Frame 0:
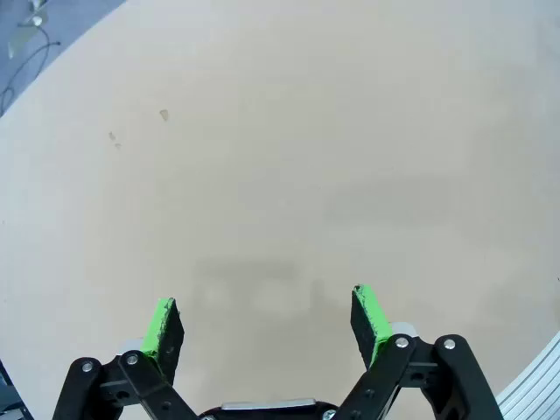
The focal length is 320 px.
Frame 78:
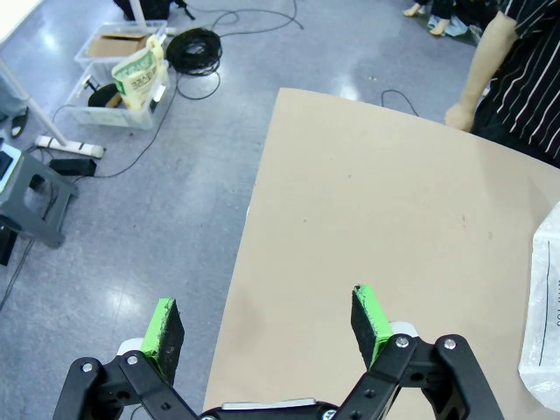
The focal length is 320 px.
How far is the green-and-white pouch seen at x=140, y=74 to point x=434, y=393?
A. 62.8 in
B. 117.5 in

A

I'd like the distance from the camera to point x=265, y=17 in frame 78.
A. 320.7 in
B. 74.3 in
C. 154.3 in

B

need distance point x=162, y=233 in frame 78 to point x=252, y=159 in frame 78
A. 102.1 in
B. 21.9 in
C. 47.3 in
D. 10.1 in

B

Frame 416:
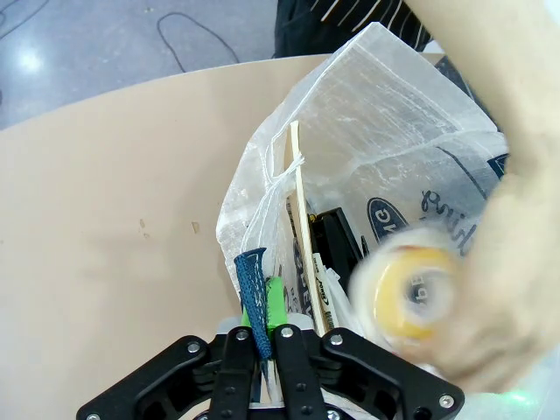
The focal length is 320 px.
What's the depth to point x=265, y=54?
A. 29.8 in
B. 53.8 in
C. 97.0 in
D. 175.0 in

B

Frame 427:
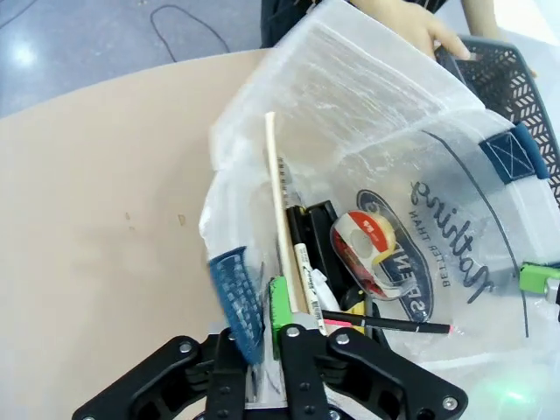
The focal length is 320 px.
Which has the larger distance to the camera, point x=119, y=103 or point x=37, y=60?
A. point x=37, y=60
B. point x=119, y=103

A

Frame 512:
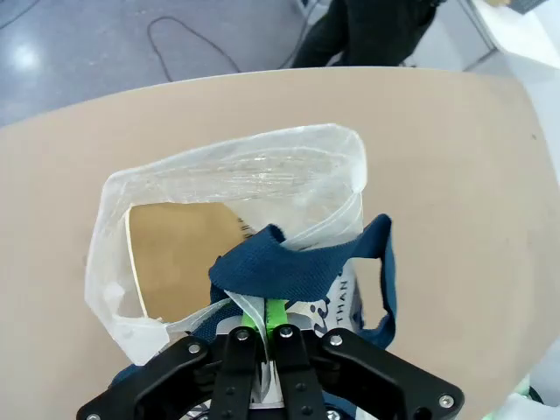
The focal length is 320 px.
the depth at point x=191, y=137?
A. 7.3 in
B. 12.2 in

B

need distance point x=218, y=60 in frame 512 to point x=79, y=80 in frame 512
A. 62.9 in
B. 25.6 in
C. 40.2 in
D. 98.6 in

B

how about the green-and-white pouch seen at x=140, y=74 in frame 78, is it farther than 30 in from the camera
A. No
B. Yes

B

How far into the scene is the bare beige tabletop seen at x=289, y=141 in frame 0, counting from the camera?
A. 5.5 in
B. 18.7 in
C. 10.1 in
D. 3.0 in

C

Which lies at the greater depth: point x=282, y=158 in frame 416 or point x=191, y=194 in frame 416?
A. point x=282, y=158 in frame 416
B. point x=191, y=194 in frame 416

B

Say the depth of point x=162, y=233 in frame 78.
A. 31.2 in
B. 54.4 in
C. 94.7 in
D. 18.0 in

B

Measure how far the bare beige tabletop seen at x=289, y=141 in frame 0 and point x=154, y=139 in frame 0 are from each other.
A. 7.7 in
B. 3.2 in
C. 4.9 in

C

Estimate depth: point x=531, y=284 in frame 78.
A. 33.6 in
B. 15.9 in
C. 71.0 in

B

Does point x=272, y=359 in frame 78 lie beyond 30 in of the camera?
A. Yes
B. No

B

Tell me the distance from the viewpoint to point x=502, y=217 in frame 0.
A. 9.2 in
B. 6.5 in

A

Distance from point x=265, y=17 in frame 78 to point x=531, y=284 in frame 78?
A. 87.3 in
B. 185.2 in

A

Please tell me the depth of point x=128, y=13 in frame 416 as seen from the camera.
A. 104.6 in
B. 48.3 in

B

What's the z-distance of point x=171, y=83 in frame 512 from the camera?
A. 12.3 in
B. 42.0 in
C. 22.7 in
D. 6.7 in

A

